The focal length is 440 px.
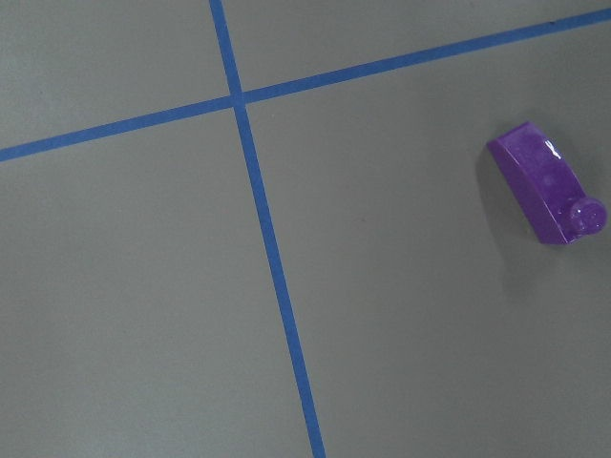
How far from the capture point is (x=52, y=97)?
368 mm

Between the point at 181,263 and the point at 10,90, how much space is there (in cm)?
20.3

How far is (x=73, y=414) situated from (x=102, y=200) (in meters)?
0.181

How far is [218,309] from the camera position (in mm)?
369

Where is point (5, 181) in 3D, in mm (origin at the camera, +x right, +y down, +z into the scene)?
(-251, -42, 369)

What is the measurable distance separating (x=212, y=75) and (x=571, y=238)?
30.5cm

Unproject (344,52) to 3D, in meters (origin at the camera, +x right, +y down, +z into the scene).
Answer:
(0.031, -0.148, 0.367)

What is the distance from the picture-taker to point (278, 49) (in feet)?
1.203

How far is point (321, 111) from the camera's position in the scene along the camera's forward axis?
367 mm

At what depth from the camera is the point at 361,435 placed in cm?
36.9

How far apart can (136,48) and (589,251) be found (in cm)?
41.2

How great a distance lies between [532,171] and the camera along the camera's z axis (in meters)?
0.335

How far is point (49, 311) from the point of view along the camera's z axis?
14.54 inches

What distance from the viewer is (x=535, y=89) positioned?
367 mm

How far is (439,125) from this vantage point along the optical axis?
1.204 ft

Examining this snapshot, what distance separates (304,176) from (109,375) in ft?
0.761

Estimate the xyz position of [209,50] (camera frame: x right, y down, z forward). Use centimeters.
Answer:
(-8.0, -15.0, 36.7)

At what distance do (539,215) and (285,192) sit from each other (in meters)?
0.199
